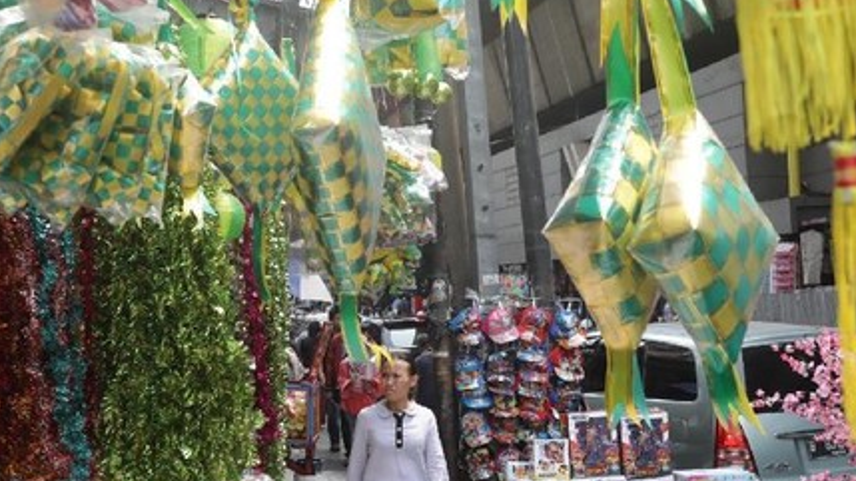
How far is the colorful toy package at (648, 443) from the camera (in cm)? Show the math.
Edges: (651, 409), (651, 477)
Real size ≈ 33.2 cm
Size in the image = 477 − 409 = 68 px
Focal length ≈ 930 px
Depth = focal length × real size / size in the image = 930 × 33.2 / 68 = 454.1 cm
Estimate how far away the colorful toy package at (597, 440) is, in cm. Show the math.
Edges: (593, 411), (593, 477)
Real size ≈ 32.4 cm
Size in the image = 477 − 411 = 66 px
Depth = focal length × real size / size in the image = 930 × 32.4 / 66 = 456.5 cm
